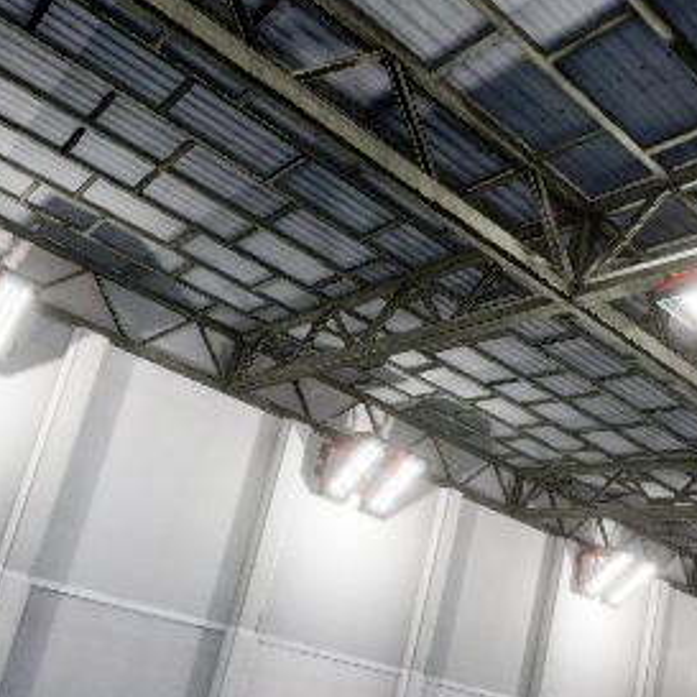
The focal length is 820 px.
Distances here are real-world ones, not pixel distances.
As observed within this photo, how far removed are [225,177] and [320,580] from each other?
7.99 m

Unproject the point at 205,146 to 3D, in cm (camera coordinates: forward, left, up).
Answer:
(969, 160, 217)

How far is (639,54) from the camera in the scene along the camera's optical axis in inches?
278

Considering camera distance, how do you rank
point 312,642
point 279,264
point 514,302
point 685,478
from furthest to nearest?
point 685,478
point 312,642
point 279,264
point 514,302

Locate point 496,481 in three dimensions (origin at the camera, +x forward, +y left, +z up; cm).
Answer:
(1822, -336, -309)

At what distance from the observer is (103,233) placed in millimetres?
12585

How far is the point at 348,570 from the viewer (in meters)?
15.4

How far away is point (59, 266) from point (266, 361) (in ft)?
12.8

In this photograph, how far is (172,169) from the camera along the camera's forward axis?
10413mm

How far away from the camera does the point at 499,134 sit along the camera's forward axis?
823 centimetres

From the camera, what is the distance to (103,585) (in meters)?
12.6

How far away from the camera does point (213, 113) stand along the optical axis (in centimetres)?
922

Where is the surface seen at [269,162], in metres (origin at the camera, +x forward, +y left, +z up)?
(9.79, 0.90, 2.03)

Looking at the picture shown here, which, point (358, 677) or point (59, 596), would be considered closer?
point (59, 596)

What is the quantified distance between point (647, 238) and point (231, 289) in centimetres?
656

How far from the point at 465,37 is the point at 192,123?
3432 mm

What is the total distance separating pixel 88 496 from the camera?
12.8 meters

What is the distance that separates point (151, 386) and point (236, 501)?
248 cm

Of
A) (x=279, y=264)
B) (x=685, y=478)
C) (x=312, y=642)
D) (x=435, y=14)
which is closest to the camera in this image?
(x=435, y=14)

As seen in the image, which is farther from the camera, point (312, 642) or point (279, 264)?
point (312, 642)

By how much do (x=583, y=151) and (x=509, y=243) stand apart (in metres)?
1.17

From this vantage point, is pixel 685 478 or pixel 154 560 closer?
pixel 154 560

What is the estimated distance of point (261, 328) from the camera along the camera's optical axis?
14382mm
